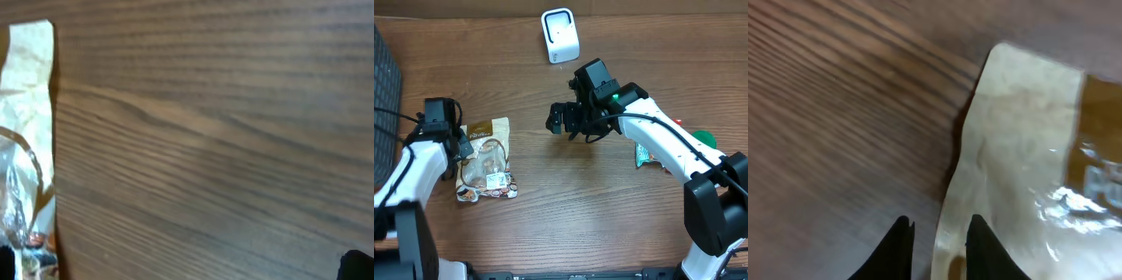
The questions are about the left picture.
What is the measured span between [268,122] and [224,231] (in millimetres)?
68

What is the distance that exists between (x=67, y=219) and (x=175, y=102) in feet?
0.425

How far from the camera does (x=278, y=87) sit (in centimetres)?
16.8

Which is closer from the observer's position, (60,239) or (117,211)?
(117,211)

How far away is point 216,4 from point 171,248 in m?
0.146

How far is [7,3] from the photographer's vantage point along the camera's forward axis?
24.4 centimetres

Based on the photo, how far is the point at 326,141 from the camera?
162mm

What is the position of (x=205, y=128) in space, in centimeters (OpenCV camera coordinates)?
(1.0, -0.6, 18.9)

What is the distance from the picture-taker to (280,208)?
17.8 centimetres

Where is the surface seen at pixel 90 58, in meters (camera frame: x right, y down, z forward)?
(-0.063, -0.053, 0.217)

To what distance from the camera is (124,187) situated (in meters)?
0.222

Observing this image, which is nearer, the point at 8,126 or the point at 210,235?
the point at 210,235

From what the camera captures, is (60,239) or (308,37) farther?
(60,239)

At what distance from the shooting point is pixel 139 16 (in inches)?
7.73

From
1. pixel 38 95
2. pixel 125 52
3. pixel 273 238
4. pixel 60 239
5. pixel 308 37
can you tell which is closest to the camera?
pixel 308 37

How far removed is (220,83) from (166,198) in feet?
0.254

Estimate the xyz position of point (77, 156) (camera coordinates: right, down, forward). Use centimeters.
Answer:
(-7.7, 1.2, 23.6)

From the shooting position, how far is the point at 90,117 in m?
0.225

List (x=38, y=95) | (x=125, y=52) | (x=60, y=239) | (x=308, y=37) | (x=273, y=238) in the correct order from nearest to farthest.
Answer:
(x=308, y=37)
(x=273, y=238)
(x=125, y=52)
(x=38, y=95)
(x=60, y=239)

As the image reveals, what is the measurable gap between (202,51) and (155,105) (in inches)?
1.67

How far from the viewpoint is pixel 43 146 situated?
24.0 centimetres

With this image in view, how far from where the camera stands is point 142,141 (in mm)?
210

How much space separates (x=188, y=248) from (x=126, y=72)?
11.5 cm
